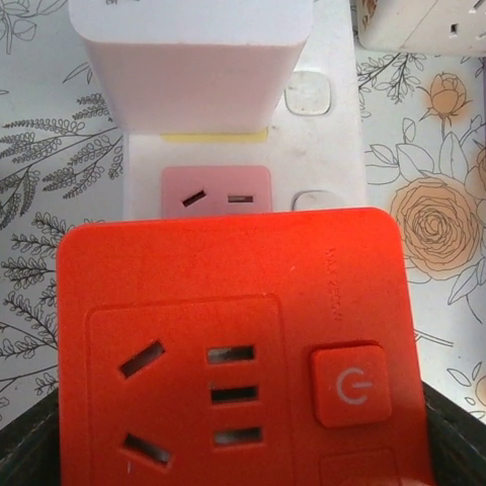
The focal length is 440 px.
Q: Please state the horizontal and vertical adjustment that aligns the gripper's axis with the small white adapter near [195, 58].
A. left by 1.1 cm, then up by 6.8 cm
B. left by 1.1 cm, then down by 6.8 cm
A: A. left by 1.1 cm, then up by 6.8 cm
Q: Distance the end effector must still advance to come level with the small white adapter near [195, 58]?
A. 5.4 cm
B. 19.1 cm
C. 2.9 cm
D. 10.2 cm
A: C. 2.9 cm
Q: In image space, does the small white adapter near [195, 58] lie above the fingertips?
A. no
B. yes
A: B. yes
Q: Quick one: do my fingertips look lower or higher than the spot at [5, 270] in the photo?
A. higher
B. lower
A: B. lower
